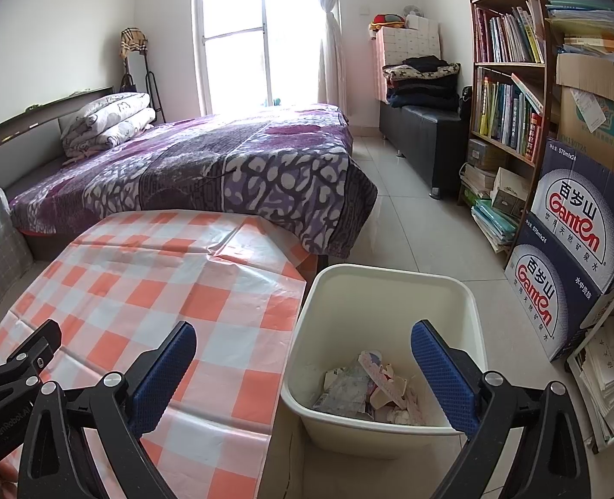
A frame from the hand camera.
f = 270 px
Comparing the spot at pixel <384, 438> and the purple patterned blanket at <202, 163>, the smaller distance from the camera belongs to the spot at pixel <384, 438>.
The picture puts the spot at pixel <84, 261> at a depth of 42 cm.
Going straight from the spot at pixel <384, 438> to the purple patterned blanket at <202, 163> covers 65 cm.
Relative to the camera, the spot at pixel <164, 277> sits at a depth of 37 cm.
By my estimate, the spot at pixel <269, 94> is 232 cm from the camera.
